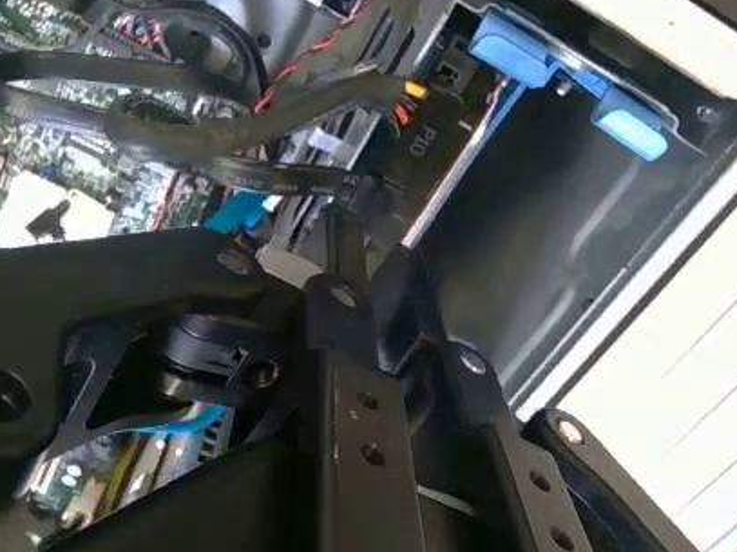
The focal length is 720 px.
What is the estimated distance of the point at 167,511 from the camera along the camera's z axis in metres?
0.073

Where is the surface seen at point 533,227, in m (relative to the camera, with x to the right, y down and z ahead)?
(0.053, -0.016, 0.233)

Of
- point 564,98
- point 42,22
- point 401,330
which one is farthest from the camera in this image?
point 42,22

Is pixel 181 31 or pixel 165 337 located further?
pixel 181 31

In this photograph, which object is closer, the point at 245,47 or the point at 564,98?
the point at 564,98

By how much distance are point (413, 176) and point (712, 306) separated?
250 millimetres

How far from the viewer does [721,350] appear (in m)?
0.373

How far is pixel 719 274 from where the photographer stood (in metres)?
0.352

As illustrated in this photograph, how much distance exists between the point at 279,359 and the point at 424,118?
0.071 metres

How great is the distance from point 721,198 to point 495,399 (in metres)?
0.080

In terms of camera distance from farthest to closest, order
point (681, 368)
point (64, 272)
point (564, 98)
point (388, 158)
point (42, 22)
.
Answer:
1. point (681, 368)
2. point (42, 22)
3. point (564, 98)
4. point (388, 158)
5. point (64, 272)

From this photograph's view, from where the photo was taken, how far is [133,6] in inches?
10.60

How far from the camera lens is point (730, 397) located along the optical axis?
38.8 cm

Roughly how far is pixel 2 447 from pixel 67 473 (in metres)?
0.361

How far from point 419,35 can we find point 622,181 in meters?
0.070

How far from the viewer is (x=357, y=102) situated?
15.8cm

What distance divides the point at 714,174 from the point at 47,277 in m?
0.137

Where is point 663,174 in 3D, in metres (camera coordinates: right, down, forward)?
(0.072, -0.025, 0.179)

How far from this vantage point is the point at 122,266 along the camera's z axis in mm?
98

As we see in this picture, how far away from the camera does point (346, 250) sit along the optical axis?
140 millimetres

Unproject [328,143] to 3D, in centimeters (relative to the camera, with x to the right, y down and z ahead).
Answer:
(-1.2, -4.0, 22.0)

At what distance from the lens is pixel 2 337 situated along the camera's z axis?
0.246ft
